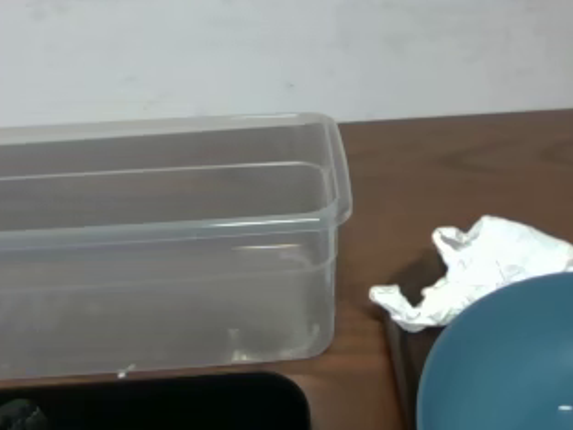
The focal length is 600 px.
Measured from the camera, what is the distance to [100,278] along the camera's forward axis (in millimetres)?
302

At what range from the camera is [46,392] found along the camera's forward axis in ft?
0.891

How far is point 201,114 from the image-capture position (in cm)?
61.9

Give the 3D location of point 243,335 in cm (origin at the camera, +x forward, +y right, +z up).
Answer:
(32.7, -2.3, -6.5)

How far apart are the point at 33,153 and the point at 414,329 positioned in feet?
0.890

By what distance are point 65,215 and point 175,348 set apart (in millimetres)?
154

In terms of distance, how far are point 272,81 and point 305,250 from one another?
0.346 meters

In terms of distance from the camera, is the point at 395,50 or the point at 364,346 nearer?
the point at 364,346

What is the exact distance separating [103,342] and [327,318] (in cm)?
12.2

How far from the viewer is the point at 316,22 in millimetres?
574

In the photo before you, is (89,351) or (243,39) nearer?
(89,351)

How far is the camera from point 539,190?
0.477 m

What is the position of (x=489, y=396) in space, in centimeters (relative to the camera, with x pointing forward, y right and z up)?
(27.9, 9.7, -8.7)

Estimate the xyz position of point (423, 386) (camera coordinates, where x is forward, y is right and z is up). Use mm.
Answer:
(241, 56, -71)

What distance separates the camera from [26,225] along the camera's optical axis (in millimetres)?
432

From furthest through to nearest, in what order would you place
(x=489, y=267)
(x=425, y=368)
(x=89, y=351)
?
1. (x=489, y=267)
2. (x=89, y=351)
3. (x=425, y=368)

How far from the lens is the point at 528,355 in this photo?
0.972ft

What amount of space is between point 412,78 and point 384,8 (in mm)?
76

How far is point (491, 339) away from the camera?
0.288 meters

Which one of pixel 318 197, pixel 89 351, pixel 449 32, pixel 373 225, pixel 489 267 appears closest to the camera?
pixel 89 351

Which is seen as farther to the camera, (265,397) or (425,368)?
(265,397)

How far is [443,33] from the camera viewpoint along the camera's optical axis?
57.9cm

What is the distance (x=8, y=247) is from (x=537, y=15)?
0.517m
